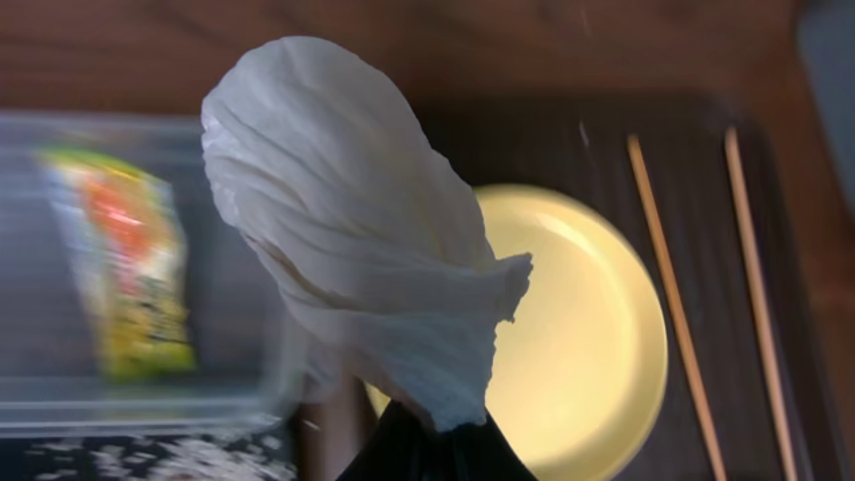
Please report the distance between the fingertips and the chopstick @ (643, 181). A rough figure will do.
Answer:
272 mm.
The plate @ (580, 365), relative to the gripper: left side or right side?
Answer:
Right.
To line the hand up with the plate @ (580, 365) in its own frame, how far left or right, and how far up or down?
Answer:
97 mm to the right and 123 mm down.
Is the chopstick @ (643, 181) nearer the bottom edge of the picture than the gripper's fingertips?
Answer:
No.
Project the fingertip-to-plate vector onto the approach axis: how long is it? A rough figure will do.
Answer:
145 mm.
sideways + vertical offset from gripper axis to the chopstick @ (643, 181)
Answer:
152 mm to the right and 25 mm down.
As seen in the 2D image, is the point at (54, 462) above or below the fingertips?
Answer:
Below.
